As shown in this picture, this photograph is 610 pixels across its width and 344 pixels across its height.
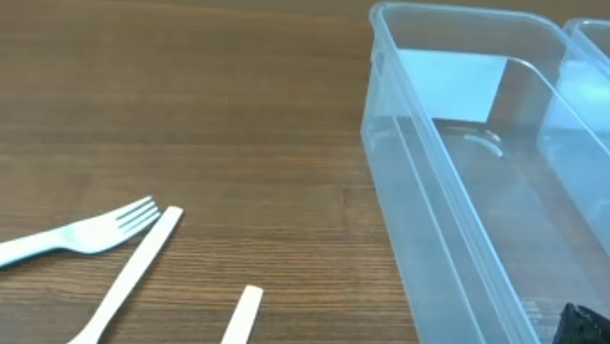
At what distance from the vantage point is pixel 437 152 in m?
0.27

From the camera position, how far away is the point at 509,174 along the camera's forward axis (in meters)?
0.43

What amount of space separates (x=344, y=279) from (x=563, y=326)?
23.8cm

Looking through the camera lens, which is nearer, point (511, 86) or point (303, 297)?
point (303, 297)

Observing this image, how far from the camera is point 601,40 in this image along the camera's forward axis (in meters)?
0.42

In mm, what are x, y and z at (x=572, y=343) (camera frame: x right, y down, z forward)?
(41, 26, 94)

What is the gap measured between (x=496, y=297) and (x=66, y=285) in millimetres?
212

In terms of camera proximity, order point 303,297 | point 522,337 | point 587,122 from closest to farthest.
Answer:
point 522,337 → point 303,297 → point 587,122

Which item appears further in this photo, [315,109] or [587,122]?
[315,109]

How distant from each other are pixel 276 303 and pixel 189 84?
22.8 centimetres

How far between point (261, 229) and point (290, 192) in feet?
0.13

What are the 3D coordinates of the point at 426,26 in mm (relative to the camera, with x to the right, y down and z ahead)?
(84, -102, 408)

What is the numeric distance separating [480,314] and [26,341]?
203 mm

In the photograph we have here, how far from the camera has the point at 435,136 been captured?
272mm

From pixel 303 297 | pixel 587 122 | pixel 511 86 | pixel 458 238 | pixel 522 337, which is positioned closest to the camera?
pixel 522 337

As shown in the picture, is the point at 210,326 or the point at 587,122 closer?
the point at 210,326

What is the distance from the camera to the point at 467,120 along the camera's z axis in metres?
0.46

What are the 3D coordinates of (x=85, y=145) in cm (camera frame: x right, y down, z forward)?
(-14.9, -1.8, 39.2)

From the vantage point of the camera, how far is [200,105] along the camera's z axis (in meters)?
0.45

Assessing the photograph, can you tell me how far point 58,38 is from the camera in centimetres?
50.2

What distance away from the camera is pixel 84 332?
27.7cm

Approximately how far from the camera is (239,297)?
312 millimetres

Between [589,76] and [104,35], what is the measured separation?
39.6cm
